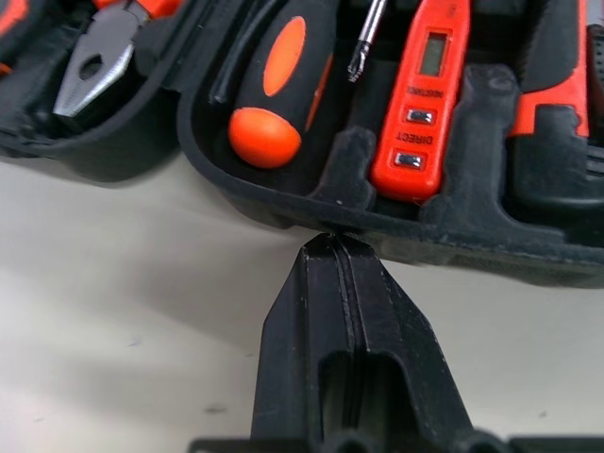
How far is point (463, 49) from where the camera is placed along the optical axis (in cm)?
10.6

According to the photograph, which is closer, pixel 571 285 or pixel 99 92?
pixel 571 285

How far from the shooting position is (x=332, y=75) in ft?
0.41

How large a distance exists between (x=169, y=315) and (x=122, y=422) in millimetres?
31

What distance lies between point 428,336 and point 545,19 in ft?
0.32

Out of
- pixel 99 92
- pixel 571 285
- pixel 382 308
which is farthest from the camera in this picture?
pixel 99 92

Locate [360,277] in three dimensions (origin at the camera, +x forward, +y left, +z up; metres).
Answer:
(0.076, -0.012, -0.010)

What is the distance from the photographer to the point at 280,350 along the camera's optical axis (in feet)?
0.20

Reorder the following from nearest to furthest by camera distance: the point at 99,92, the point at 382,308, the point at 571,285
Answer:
the point at 382,308
the point at 571,285
the point at 99,92

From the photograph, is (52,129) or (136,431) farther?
(52,129)

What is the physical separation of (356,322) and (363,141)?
56mm

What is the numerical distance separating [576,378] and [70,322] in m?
0.14

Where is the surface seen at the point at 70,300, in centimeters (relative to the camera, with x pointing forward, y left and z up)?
(11.7, 7.3, -2.2)

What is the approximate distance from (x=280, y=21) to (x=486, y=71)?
6.3 cm

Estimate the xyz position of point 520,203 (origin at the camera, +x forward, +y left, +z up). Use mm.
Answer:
(89, -52, 6)

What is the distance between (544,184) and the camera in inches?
3.47

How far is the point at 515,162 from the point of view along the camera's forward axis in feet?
0.30

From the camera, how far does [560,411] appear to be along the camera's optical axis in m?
0.09

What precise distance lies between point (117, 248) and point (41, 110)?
0.05 meters

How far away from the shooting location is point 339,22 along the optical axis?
0.408 ft

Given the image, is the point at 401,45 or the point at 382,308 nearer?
the point at 382,308

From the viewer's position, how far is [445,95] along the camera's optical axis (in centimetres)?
10.1

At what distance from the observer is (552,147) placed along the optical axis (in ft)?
0.30
